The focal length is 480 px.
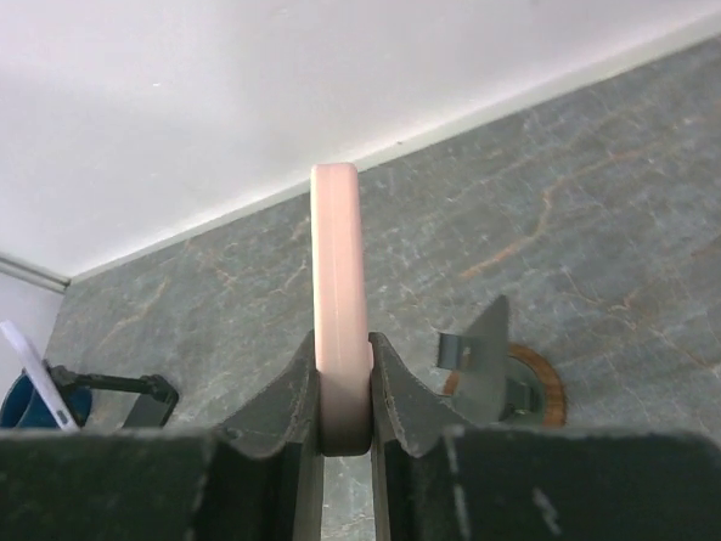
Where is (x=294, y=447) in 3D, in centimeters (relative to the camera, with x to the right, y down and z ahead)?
(-0.9, 2.5, 6.5)

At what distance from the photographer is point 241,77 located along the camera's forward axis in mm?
497

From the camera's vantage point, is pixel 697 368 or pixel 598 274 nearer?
pixel 697 368

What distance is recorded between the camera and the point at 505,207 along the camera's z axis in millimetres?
433

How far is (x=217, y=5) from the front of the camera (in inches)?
16.87

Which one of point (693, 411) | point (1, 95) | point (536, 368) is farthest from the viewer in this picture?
point (1, 95)

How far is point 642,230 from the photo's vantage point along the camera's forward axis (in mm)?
356

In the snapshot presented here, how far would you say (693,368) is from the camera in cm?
30.3

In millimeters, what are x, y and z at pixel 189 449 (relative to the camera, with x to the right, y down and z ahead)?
(-12, 13, 34)

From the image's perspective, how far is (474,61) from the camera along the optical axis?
0.464 meters

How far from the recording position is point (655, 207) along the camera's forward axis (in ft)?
1.176

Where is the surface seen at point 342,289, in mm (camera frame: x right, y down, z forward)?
(-4, 4, 108)

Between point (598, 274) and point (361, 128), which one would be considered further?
point (361, 128)

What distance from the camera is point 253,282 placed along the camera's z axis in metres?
0.592

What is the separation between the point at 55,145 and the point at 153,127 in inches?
5.99

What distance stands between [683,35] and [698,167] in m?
0.137

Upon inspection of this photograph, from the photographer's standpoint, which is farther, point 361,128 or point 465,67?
point 361,128

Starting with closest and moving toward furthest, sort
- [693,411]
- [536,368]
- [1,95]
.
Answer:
1. [693,411]
2. [536,368]
3. [1,95]

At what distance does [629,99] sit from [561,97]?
0.060m

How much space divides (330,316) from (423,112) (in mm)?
461

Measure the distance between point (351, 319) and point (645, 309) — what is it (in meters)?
0.305

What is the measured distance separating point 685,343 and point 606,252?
86mm

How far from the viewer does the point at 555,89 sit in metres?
0.458
